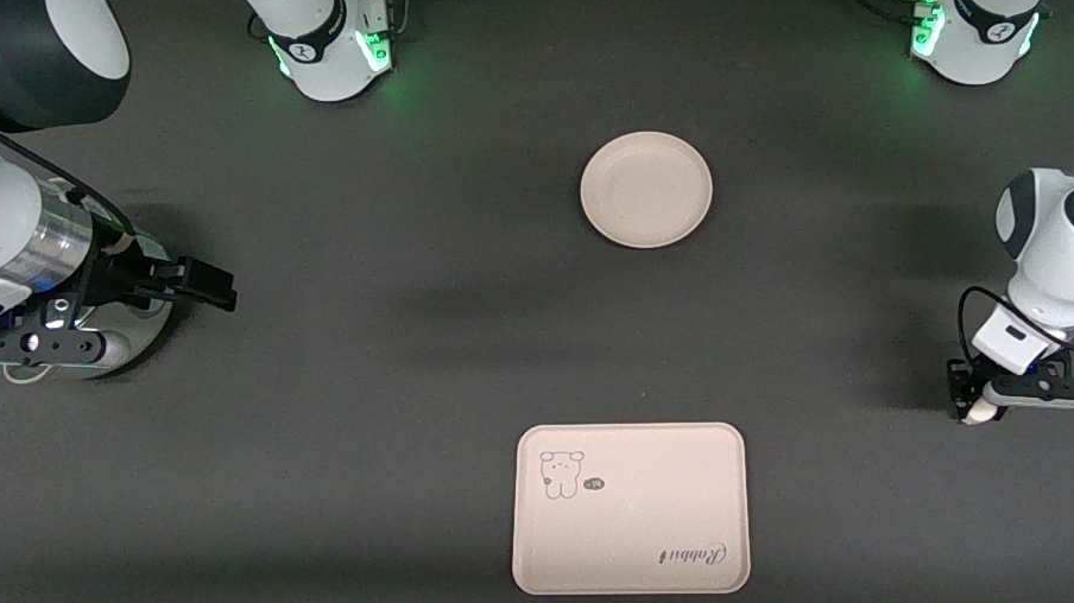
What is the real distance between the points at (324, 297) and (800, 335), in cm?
69.6
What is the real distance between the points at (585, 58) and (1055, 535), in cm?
97.4
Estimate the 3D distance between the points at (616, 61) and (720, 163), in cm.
25.0
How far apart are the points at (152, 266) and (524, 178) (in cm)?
61.7
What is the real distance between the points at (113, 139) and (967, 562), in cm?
143.4
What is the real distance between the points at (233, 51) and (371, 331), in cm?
59.2
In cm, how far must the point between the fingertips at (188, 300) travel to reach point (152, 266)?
10.6
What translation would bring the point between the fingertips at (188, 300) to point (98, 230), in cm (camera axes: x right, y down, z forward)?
1.7, -5.1, -15.3
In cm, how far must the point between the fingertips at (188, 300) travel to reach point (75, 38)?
32.5
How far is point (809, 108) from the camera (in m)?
1.223
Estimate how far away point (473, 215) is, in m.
1.183
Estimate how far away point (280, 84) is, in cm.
128.3
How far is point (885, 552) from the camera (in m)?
0.986
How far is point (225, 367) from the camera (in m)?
1.116
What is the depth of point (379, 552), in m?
1.014
